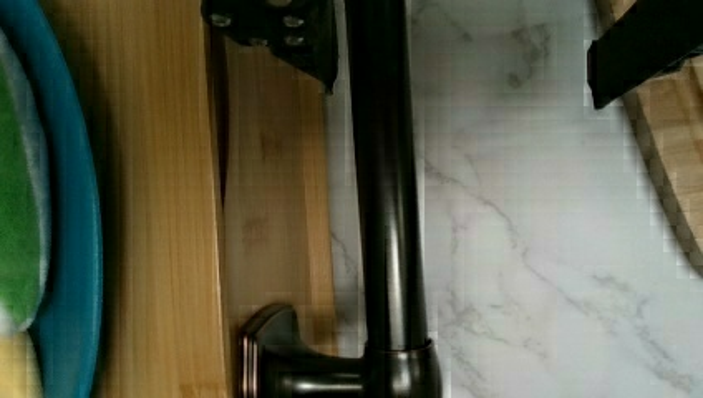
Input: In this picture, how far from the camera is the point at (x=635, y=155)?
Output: Approx. 240 mm.
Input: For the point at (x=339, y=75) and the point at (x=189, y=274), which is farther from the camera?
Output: The point at (x=339, y=75).
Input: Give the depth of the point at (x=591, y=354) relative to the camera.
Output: Approx. 245 mm.
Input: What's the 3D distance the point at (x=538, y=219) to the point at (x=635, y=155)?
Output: Approx. 53 mm.
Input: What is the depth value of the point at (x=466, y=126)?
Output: Approx. 257 mm.
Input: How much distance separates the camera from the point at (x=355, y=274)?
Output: Approx. 267 mm.
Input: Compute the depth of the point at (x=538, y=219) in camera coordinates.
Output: Approx. 250 mm.
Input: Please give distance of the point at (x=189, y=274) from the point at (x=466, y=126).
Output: Approx. 162 mm.
